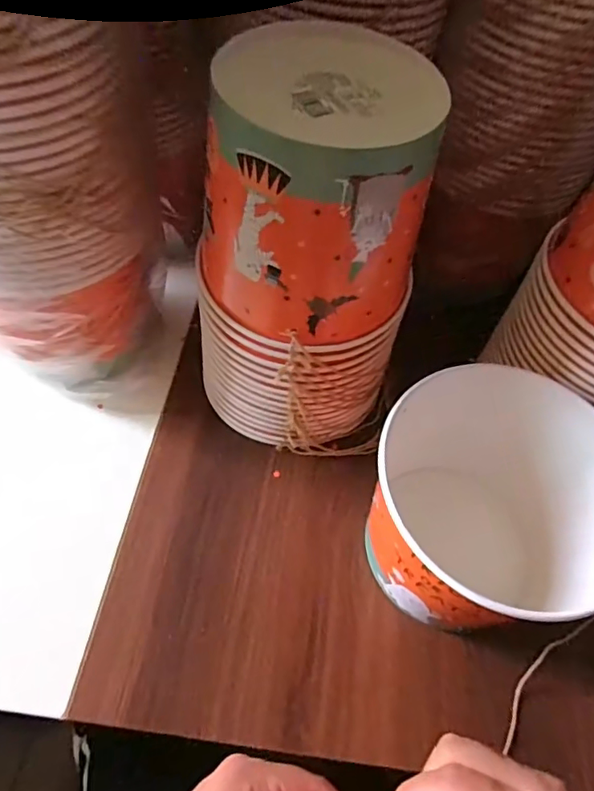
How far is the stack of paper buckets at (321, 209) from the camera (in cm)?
38.6
